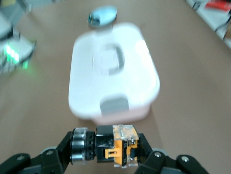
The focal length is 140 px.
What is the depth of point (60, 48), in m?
0.784
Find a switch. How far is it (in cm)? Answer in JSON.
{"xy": [117, 145], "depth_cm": 13.0}
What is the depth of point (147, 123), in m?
0.442
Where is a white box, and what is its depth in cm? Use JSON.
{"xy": [111, 79], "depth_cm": 37.6}
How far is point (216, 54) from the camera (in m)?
0.550
